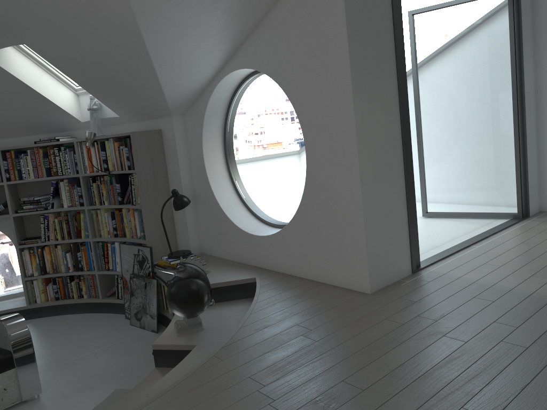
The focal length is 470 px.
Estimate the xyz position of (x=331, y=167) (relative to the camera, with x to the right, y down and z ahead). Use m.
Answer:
(0.42, -0.17, 3.44)

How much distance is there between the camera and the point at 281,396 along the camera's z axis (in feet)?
7.22

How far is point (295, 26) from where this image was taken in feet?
11.4

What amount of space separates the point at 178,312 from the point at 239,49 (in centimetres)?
219

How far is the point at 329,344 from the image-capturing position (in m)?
2.66

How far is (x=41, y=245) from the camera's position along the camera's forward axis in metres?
5.56

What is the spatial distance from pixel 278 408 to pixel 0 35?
3.97 metres

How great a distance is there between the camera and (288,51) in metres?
3.57

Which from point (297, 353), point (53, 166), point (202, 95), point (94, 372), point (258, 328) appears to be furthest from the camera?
point (53, 166)

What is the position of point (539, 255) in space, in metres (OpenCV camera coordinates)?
(2.12, 0.52, 3.78)

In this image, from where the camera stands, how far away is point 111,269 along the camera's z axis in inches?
215

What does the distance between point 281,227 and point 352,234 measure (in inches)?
43.9

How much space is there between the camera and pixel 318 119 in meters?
3.46

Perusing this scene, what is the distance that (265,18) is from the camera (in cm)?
370

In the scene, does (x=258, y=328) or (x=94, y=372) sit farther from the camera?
(x=94, y=372)

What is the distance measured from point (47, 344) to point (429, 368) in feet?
13.4

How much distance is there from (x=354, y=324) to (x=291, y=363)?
56 centimetres

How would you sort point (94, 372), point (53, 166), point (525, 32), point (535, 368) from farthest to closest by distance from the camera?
point (53, 166)
point (525, 32)
point (94, 372)
point (535, 368)

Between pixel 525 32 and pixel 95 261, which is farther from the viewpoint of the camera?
pixel 95 261

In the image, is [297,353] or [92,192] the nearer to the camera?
[297,353]

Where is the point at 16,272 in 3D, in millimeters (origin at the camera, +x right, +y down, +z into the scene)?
(-15072, 4792, 27747)

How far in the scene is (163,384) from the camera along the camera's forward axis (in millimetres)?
2773

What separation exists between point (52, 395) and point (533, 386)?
3.50 m
